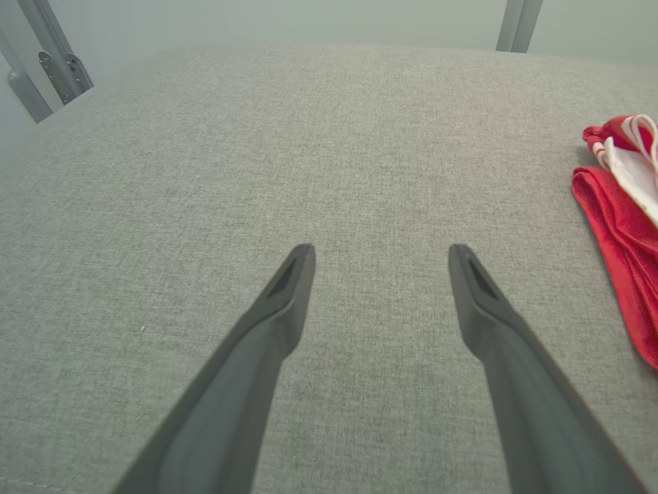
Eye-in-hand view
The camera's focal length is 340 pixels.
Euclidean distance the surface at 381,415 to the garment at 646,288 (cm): 13.8
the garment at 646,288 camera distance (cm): 13.9
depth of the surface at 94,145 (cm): 26.8
